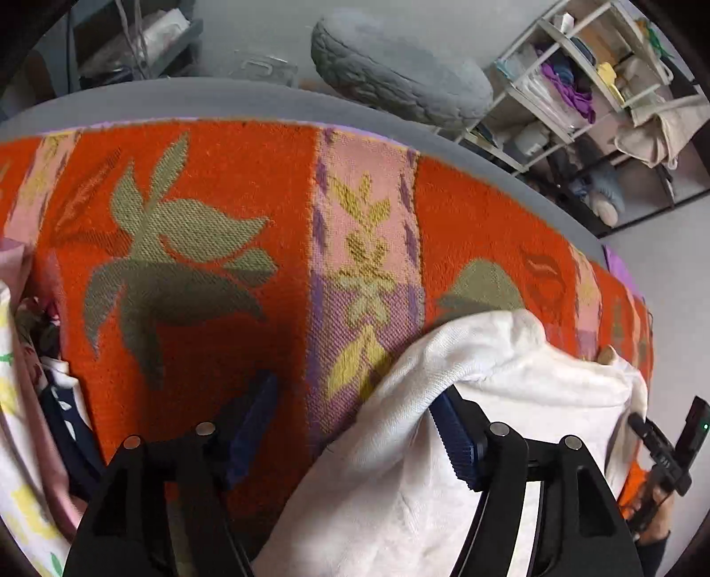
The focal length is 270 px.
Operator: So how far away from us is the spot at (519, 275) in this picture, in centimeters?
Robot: 17.5cm
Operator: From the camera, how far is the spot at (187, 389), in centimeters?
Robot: 10.4cm
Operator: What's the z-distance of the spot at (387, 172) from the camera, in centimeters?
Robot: 15.0cm
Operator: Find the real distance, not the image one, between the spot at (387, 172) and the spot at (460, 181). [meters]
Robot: 0.056m
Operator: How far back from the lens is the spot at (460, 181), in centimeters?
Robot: 16.6cm
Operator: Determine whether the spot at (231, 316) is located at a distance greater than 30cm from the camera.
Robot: No
